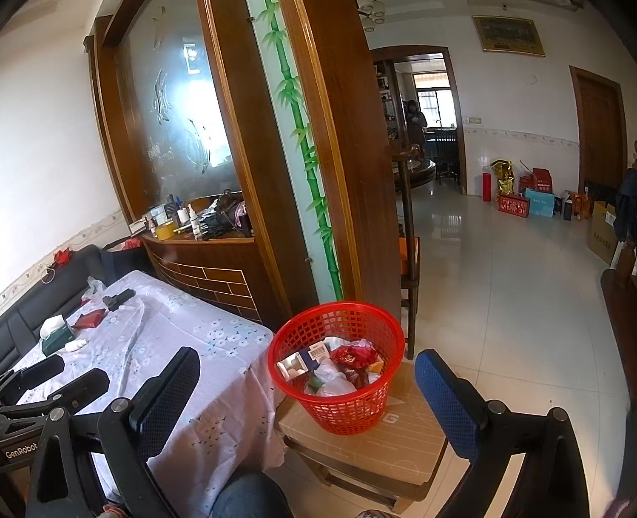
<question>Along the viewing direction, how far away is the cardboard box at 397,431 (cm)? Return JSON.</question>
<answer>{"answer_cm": 38.3}</answer>
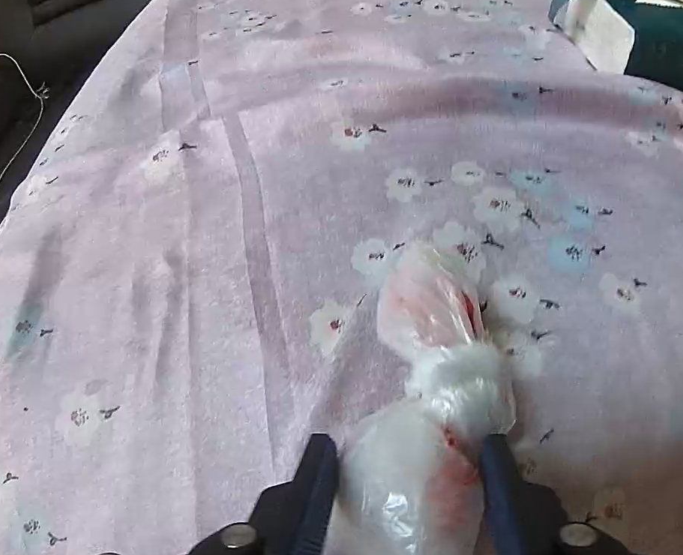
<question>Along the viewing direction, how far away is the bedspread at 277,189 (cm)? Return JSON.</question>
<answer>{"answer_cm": 20.9}</answer>
